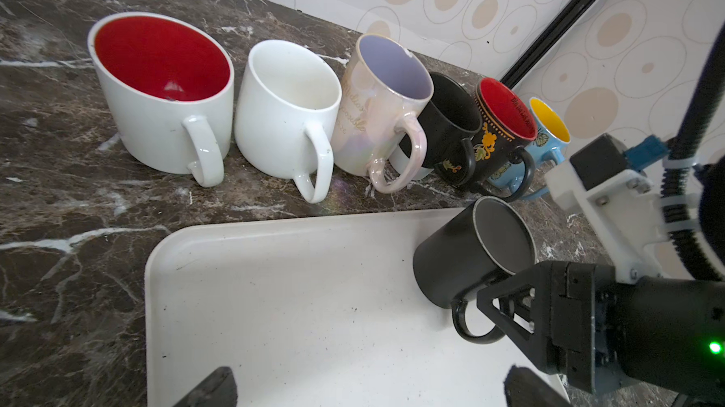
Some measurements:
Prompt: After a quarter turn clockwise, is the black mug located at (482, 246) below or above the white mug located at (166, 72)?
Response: Below.

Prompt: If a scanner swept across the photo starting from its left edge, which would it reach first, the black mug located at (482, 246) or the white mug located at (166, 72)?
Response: The white mug.

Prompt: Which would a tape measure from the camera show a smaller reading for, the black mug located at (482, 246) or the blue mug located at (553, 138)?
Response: The black mug.

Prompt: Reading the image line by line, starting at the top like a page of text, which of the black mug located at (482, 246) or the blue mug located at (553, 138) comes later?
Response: The black mug.

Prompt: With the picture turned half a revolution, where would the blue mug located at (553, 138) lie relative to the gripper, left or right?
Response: Left.

